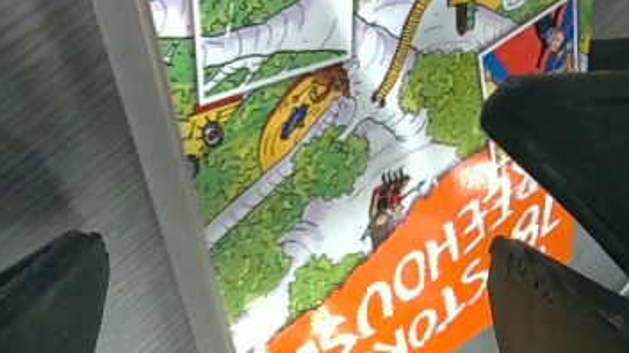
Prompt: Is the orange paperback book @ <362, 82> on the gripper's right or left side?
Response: right

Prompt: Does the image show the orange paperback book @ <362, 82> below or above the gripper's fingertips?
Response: above

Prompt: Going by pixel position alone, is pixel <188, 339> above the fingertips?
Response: no

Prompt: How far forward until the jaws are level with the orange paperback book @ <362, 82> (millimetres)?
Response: 29 millimetres

